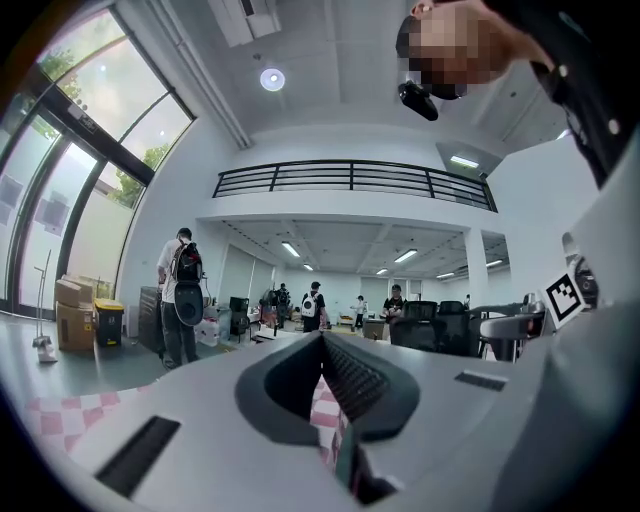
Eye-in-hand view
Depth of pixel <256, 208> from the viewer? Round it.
approx. 246 cm
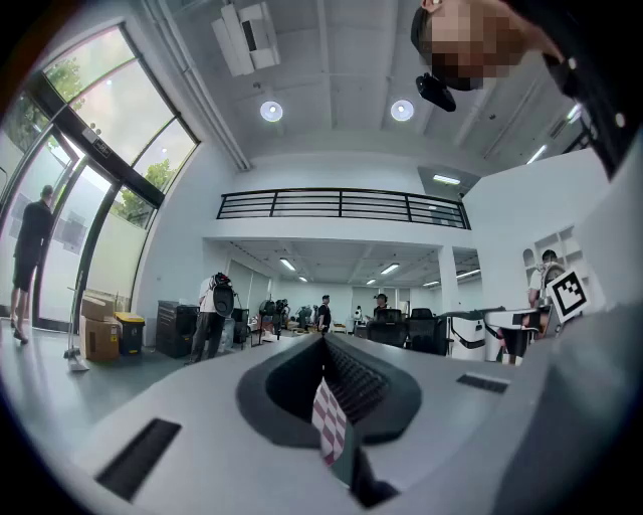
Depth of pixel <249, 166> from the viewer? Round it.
approx. 378 cm
